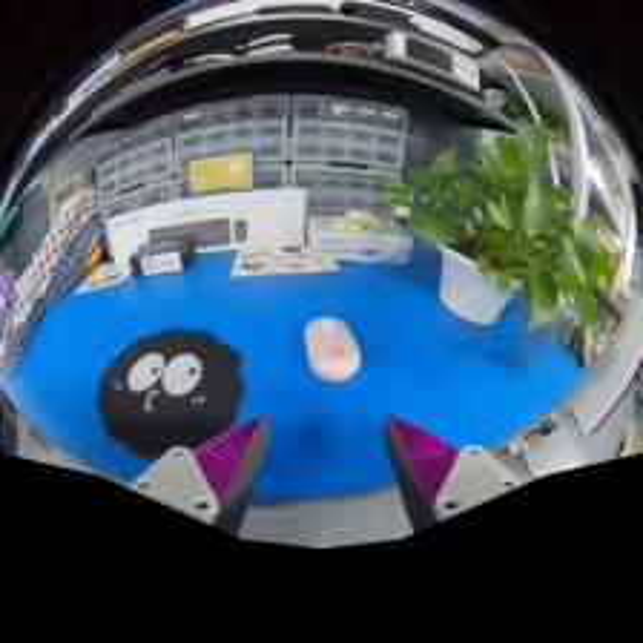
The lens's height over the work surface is 8.7 inches.
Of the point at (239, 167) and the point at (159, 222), the point at (239, 167) is higher.
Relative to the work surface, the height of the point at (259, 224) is 2.5 inches.
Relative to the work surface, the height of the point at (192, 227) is 2.9 inches.
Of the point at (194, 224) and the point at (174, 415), the point at (174, 415) is lower.
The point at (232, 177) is 7.1 inches above the work surface.
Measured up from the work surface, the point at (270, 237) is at 1.3 inches.
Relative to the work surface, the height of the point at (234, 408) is 0.0 inches.
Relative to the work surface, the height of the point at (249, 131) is 11.4 inches.
